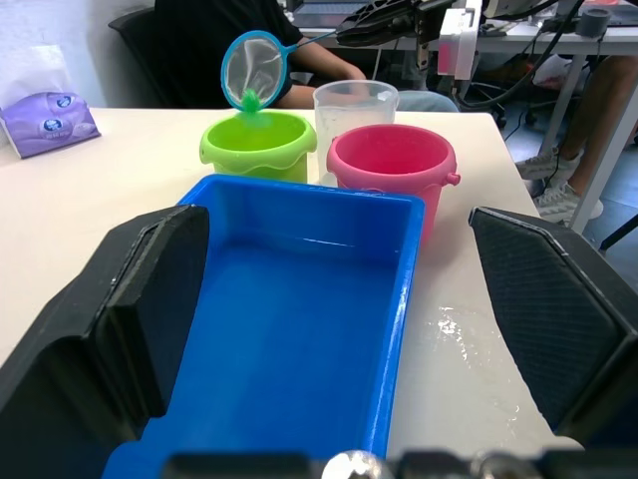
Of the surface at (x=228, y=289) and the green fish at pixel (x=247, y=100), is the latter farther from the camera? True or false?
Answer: True.
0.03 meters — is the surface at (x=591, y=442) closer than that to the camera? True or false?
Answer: False.
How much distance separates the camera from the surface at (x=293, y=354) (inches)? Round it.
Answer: 11 inches.
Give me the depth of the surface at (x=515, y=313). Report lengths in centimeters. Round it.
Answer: 8 centimeters.
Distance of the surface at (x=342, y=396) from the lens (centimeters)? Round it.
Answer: 25 centimeters.
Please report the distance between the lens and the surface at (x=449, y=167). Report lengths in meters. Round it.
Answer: 0.33 meters.
